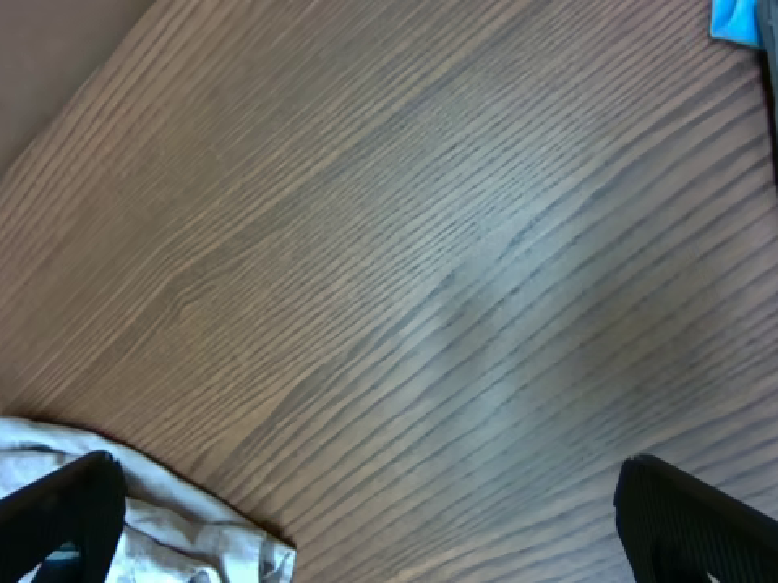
**Project the fingertip-to-cloth at <188, 541> vector onto the approach axis: how long is it?
(A) 3.6 inches (B) 11.3 inches (C) 6.3 inches (D) 2.0 inches**
C

**Which way is the cloth at <188, 541> from the gripper, left or right?
(A) right (B) left**
B

**How much do I need to move up or down, in my own frame, to center the gripper on the cloth at <188, 541>?
(A) 8.3 inches down (B) 8.3 inches up**
A

